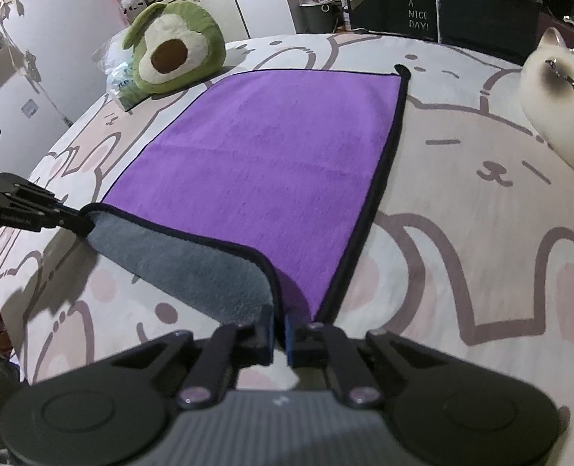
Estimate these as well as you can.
The spot at pixel (468, 137) — depth?
About 22.5 cm.
how far away is the spot at pixel (314, 7) from the camera in this shot
About 158.2 cm.
Which is the more distant of the spot at pixel (411, 76) and the spot at pixel (129, 356)?
The spot at pixel (411, 76).
Along the viewing direction, how far away is the spot at pixel (514, 230)?
About 16.5 cm.
What's the camera depth reading for the spot at pixel (254, 47)?
About 47.8 cm.
Is the spot at pixel (231, 7) less than 300 cm from the camera? (yes/no)
Yes.
What's the as-the-crow-flies distance from the spot at pixel (129, 356) to the spot at pixel (468, 137)?
About 30.2 cm.
